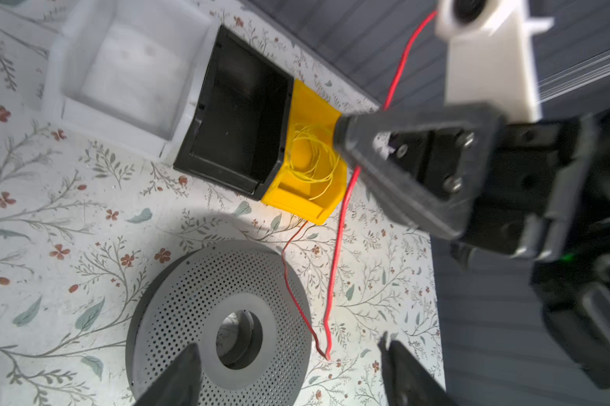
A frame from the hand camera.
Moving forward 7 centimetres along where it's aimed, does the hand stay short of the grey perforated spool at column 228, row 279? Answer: Yep.
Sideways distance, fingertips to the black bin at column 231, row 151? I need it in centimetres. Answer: Left by 8.6 centimetres.
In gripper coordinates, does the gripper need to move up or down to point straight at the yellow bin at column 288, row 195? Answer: Down.
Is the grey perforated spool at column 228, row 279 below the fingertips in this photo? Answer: Nope.
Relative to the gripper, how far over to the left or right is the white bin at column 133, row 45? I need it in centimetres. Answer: Left by 20.1 centimetres.
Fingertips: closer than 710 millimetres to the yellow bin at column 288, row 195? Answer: Yep.
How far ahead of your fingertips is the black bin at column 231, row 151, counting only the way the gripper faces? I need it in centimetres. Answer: Roughly 32.6 centimetres.
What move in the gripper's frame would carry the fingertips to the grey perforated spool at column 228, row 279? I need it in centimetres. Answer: Left by 6.6 centimetres, down by 10.4 centimetres, forward by 16.1 centimetres.
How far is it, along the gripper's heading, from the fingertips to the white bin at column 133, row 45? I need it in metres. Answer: Roughly 0.331 metres.
